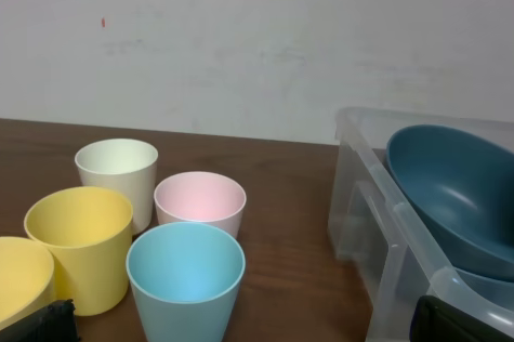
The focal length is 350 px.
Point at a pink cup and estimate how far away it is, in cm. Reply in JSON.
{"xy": [197, 196], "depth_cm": 36.9}
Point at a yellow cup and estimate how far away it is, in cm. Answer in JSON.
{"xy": [77, 222], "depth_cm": 31.3}
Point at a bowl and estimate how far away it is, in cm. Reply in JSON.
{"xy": [484, 197], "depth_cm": 34.4}
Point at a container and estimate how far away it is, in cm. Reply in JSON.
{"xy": [387, 254], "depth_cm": 23.4}
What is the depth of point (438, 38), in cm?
51.2
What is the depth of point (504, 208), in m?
0.330
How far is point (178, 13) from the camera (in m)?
0.506
